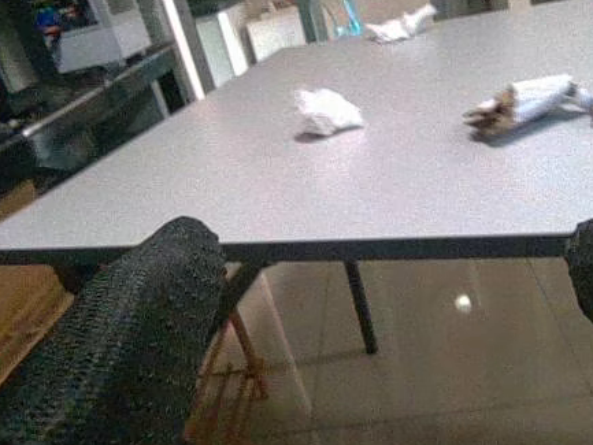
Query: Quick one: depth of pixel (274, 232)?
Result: The camera is 15.5 in from pixel (274, 232).
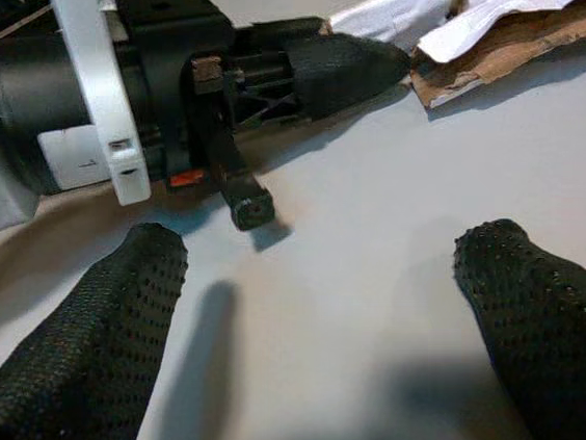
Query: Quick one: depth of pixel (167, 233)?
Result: The camera is 3.7 in from pixel (167, 233).
